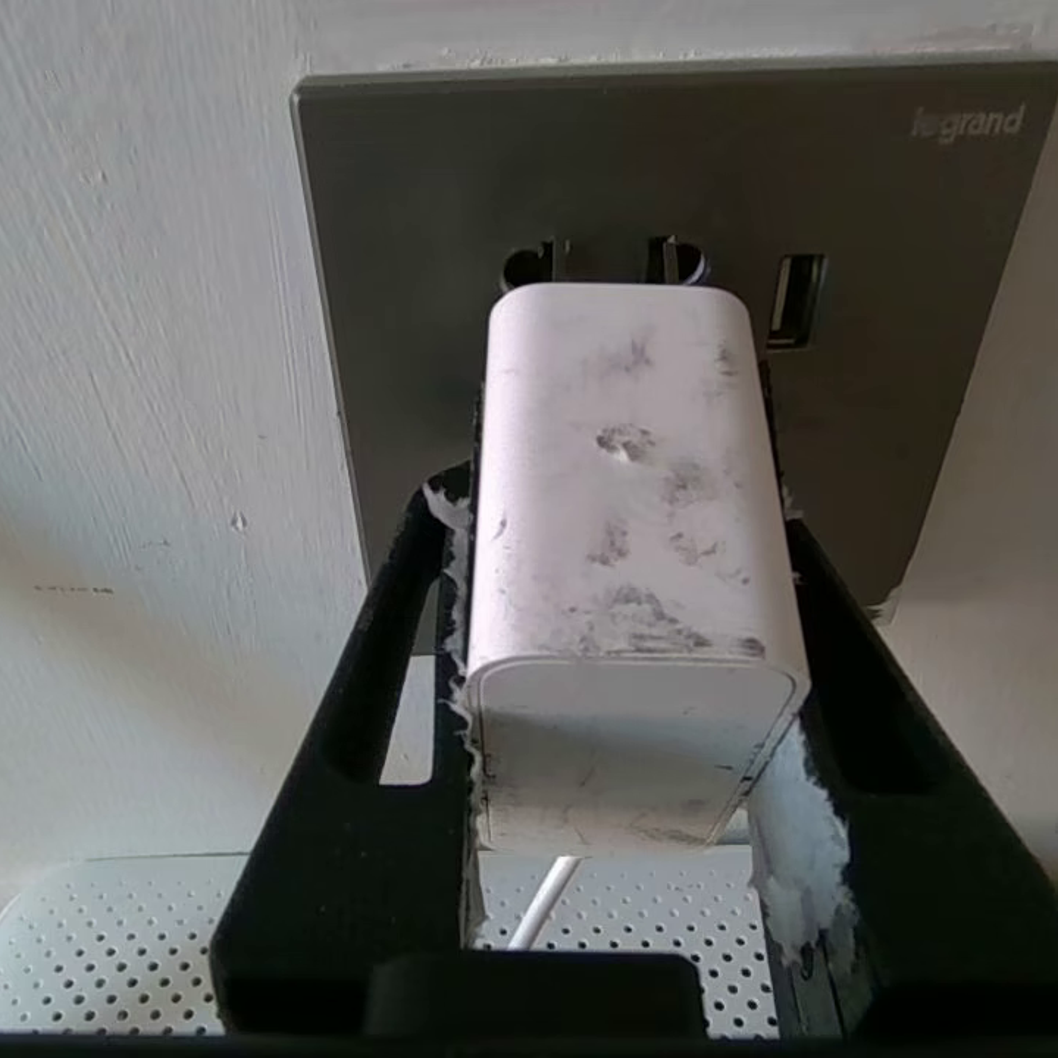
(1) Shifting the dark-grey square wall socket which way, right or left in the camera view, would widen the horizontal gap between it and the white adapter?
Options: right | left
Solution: right
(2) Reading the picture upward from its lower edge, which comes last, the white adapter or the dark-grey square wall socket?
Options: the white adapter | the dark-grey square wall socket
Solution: the dark-grey square wall socket
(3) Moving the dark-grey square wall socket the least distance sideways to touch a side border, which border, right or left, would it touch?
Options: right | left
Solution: right
